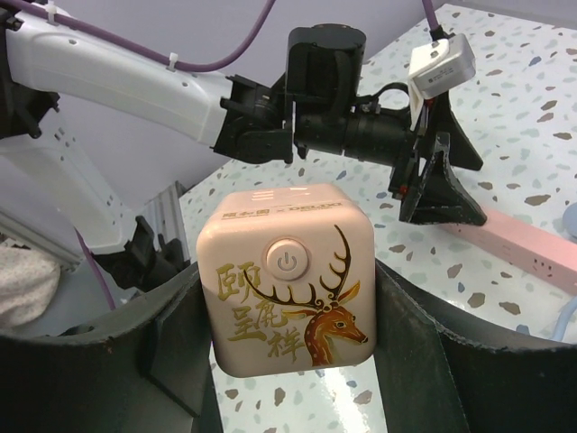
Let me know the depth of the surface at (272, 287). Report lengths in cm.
10.9 cm
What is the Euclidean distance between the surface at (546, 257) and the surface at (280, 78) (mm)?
306 mm
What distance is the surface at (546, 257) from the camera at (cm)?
31.7 cm
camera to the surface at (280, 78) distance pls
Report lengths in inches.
14.4 in
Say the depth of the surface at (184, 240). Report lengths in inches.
26.8 in
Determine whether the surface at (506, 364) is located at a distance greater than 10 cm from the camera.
nope
